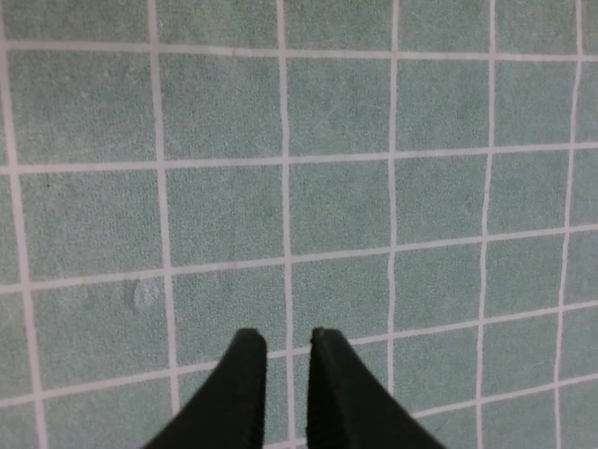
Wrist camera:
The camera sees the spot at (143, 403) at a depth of 21 centimetres.
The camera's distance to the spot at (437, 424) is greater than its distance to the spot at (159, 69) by 7 centimetres.
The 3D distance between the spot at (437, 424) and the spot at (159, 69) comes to 20 centimetres.
